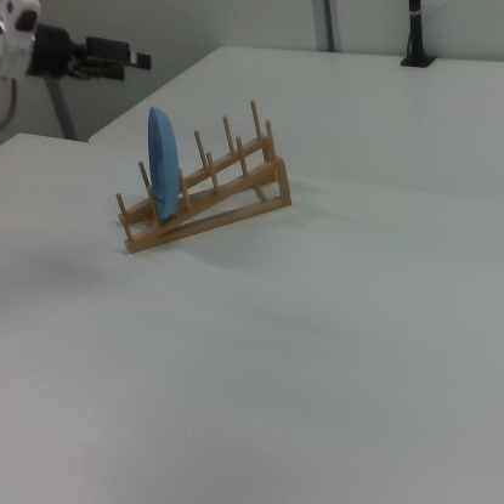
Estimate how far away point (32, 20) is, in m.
0.972
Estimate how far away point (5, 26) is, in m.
0.968
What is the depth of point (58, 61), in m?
1.026
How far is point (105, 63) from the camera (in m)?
1.061
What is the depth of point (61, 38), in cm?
102.7
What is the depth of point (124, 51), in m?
1.044
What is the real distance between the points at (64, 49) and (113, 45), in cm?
6.6
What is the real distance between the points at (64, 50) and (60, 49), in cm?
0.7
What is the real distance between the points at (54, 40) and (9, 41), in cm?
6.6
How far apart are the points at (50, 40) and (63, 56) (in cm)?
2.7
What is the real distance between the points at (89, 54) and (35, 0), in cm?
9.6
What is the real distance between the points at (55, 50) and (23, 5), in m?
0.080
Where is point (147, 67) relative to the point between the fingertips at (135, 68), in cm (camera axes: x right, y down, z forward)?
2.8, 0.6, -4.2
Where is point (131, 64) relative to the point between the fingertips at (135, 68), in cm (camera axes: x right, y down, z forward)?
0.8, 0.6, -5.7
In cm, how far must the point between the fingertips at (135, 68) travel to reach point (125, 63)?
7.1
